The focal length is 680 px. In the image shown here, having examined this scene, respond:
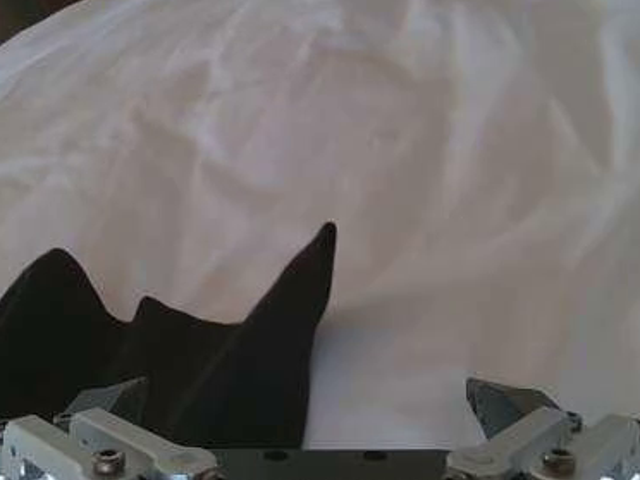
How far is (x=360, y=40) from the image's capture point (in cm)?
55.8

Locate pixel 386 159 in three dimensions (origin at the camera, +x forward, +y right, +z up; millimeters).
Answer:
(415, 40, 49)

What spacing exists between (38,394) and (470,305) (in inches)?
8.60

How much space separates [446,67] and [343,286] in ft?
0.707

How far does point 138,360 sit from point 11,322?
2.87 inches

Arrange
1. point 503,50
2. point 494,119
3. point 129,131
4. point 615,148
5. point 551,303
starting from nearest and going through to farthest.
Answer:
point 551,303 → point 615,148 → point 494,119 → point 503,50 → point 129,131

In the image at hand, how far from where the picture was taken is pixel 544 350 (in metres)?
0.236

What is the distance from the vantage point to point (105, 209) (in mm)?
505

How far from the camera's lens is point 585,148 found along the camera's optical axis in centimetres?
34.2

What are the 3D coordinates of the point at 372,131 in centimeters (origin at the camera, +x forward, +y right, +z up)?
(44.7, 3.4, 7.2)

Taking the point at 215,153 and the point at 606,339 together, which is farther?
the point at 215,153

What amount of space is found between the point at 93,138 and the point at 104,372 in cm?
34.7

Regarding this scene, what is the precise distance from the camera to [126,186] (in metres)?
0.526

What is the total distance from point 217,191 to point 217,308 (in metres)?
0.126

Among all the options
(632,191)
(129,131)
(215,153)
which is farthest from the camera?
(129,131)

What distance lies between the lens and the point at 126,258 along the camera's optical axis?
17.52 inches

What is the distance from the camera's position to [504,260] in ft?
0.954

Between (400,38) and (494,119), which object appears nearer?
(494,119)

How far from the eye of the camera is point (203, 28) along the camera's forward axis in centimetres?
79.3

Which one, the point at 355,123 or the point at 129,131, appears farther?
the point at 129,131

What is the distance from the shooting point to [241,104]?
559mm

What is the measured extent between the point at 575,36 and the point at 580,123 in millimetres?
101

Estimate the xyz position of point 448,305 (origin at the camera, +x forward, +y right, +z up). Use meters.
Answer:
(0.282, 0.052, -0.027)
